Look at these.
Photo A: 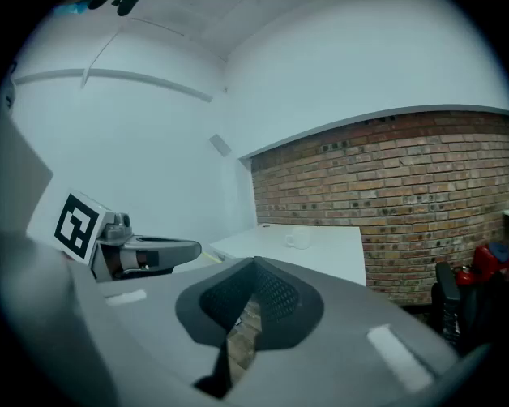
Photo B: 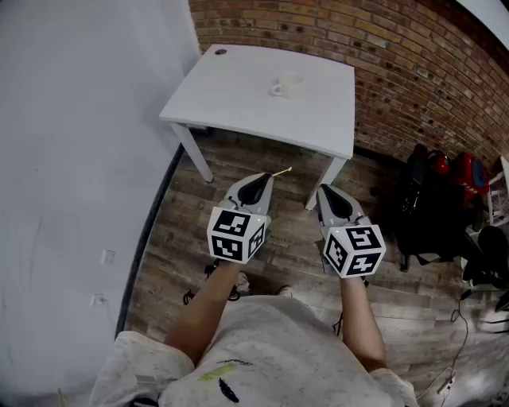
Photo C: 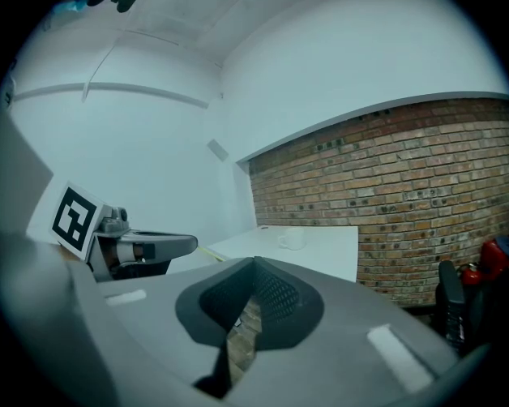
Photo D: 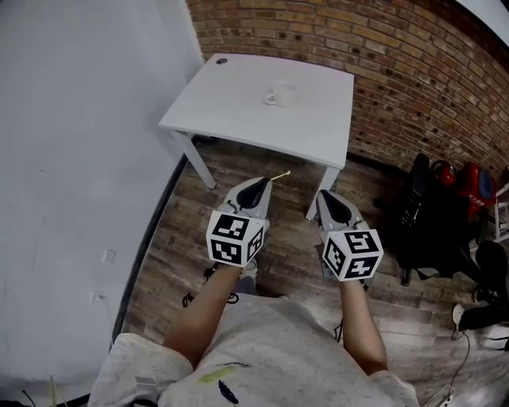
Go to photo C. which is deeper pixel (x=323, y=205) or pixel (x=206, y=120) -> Of pixel (x=323, y=205) and pixel (x=206, y=120), the camera is farther from pixel (x=206, y=120).
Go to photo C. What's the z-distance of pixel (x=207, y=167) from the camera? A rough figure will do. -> In camera coordinates, pixel (x=207, y=167) has a depth of 113 centimeters.
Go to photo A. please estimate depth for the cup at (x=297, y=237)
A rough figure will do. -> Along the camera's viewing axis, the cup at (x=297, y=237) is 56 centimeters out.
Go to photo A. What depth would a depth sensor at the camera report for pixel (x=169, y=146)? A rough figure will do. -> The depth at pixel (x=169, y=146) is 83 centimeters.
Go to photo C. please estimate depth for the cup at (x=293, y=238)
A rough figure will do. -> From the look of it, the cup at (x=293, y=238) is 56 centimeters from the camera.
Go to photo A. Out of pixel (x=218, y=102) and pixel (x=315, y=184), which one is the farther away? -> Comparing how far pixel (x=218, y=102) and pixel (x=315, y=184) are from the camera, the farther is pixel (x=218, y=102).
